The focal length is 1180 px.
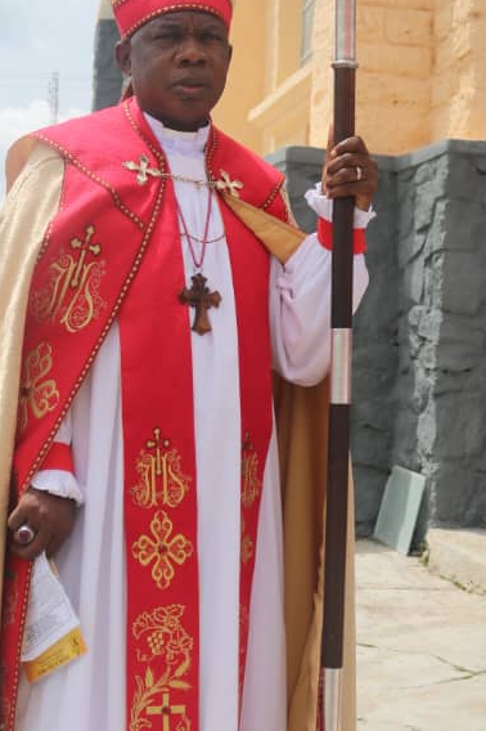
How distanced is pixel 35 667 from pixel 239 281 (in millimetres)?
837

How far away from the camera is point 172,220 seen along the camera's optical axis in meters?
2.32

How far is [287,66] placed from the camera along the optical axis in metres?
10.1

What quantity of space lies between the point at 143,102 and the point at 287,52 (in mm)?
8000

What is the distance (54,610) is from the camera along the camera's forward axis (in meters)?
2.09

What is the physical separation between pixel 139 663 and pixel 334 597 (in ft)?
1.25

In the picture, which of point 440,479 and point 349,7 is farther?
point 440,479

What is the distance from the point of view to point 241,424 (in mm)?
2286

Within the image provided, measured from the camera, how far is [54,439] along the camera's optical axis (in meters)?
2.17

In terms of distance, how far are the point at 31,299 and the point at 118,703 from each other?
30.7 inches

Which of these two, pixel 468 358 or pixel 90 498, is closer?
pixel 90 498

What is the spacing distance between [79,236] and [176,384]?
34 cm

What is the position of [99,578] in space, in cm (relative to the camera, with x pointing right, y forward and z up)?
(-27, 218, -40)

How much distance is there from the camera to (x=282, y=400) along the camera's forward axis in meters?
2.57

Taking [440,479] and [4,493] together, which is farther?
[440,479]

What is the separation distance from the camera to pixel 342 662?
7.40 ft

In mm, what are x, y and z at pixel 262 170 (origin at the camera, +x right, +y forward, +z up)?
(41, 2540, 414)

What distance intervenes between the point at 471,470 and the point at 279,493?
426 cm

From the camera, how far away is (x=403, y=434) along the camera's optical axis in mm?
6984

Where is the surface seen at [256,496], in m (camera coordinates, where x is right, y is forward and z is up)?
(0.03, 2.32, -0.26)

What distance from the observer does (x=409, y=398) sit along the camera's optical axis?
6924 mm
